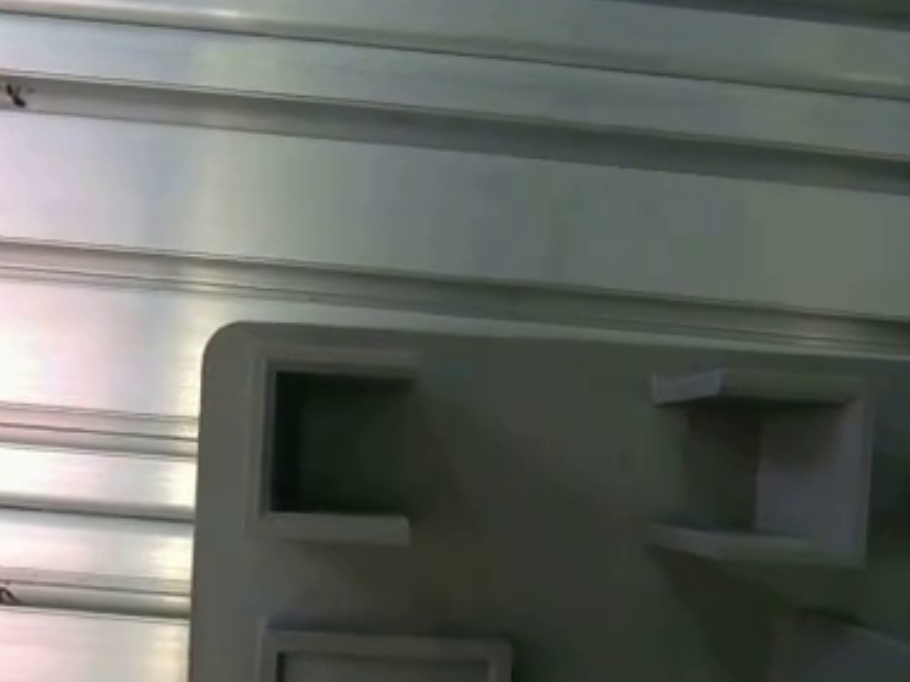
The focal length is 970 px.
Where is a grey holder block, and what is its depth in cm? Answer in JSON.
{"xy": [791, 433], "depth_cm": 21.7}
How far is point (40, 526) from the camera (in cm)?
23.7
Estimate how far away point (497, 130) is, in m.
0.235
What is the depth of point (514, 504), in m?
0.232
